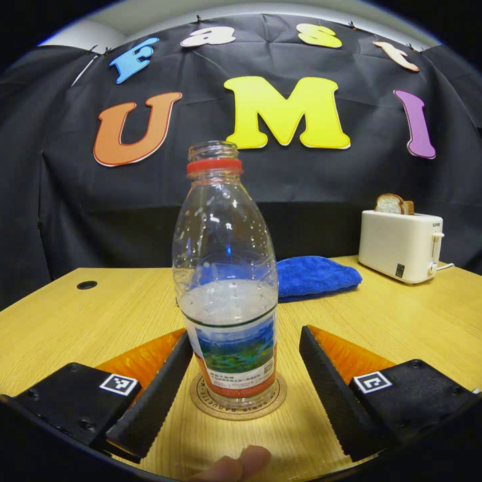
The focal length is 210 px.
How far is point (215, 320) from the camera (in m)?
0.102
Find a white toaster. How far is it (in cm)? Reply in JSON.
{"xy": [400, 236], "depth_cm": 34.6}
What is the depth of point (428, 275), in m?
0.321
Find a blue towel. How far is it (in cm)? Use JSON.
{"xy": [314, 276], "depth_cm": 35.5}
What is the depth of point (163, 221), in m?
0.505
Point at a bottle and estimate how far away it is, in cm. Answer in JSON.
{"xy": [225, 265], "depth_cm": 10.1}
